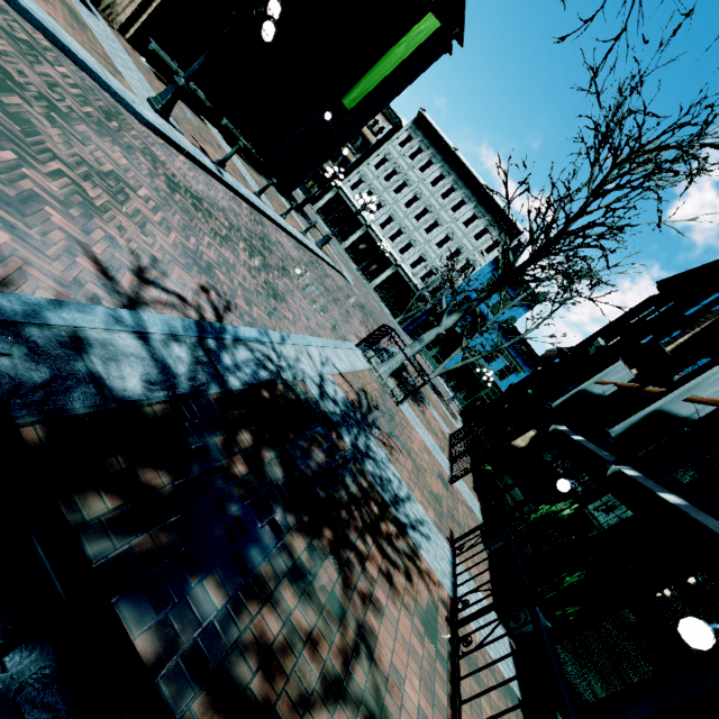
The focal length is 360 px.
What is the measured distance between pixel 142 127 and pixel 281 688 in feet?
29.1

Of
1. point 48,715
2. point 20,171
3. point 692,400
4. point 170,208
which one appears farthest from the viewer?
point 692,400

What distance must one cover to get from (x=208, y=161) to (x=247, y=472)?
923cm

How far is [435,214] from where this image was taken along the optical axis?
3356 cm

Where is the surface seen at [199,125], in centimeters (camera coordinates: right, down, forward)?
(-523, -765, 1173)

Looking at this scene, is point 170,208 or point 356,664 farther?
point 170,208

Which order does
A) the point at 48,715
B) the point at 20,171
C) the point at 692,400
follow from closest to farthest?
the point at 48,715
the point at 20,171
the point at 692,400

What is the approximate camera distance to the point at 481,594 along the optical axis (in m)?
5.91

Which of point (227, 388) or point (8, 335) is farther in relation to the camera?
point (227, 388)

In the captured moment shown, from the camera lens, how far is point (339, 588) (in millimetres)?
3090

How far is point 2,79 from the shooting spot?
3.93 meters

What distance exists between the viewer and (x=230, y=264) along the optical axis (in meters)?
6.28

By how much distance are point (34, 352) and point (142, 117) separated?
23.4ft

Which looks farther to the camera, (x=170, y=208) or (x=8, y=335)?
(x=170, y=208)

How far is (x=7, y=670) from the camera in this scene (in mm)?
1275

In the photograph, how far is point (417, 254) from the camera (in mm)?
34188

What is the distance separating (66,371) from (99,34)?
10352 mm

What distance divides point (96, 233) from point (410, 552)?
5.16 meters

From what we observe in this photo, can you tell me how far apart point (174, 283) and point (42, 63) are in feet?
13.1

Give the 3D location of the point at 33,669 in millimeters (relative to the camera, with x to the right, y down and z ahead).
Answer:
(-1205, 1143, 1327)

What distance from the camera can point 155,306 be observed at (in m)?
3.65

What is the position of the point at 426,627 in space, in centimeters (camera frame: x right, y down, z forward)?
(72, 290, 389)

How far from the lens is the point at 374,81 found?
16.1 meters
